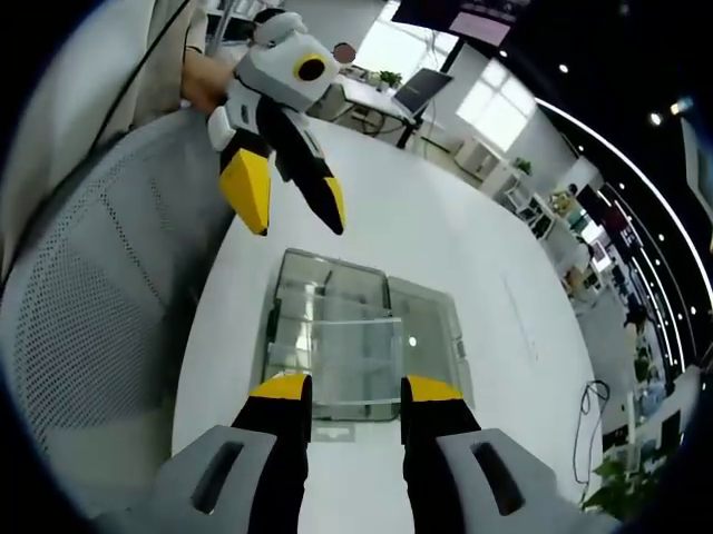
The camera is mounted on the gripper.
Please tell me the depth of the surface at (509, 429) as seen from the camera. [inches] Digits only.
9.8
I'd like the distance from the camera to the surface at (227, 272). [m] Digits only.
0.241
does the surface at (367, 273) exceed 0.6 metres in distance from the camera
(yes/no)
no
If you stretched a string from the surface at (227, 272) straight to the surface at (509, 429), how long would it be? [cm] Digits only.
46.0
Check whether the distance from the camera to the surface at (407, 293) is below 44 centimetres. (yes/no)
yes
